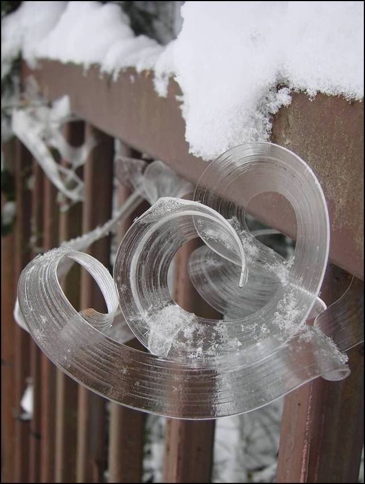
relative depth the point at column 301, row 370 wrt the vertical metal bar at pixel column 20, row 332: -699 millimetres
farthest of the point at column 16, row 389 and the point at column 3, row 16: The point at column 16, row 389
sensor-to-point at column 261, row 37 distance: 613 millimetres
